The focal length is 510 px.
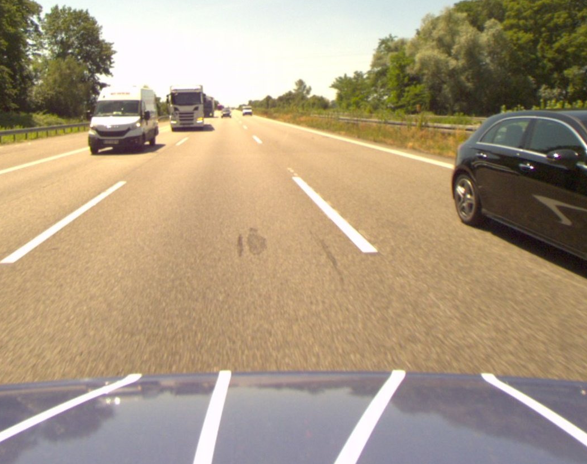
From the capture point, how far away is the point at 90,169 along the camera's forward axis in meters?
14.2

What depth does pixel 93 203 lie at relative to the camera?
9107mm

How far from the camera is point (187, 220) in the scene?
25.2 ft

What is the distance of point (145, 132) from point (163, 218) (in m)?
12.1

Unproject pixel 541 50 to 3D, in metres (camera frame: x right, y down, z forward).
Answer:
(36.00, -27.06, 77.08)

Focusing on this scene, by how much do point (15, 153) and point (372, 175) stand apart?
15620 mm

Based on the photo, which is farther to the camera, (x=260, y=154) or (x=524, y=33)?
(x=524, y=33)

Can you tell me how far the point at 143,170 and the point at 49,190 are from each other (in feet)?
11.3

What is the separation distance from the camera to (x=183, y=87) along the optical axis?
1423 inches

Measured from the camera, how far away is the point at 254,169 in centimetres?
1362

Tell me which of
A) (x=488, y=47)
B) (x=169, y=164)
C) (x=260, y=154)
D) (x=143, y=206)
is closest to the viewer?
(x=143, y=206)

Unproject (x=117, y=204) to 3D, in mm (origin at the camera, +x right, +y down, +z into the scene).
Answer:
(-3233, -497, 9050)

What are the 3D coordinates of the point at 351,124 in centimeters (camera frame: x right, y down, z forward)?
(316, -626, 2965)

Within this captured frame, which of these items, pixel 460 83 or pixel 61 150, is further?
pixel 460 83

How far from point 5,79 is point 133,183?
204ft

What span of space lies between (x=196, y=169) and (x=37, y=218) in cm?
633

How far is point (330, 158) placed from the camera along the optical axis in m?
16.4

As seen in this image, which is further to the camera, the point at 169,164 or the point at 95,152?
the point at 95,152

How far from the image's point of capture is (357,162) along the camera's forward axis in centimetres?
1518

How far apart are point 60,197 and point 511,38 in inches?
3180

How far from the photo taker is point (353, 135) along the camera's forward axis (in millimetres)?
27221

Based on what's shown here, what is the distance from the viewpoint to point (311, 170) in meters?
13.2

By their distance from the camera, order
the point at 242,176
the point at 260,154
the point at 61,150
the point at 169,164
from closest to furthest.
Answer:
the point at 242,176 < the point at 169,164 < the point at 260,154 < the point at 61,150
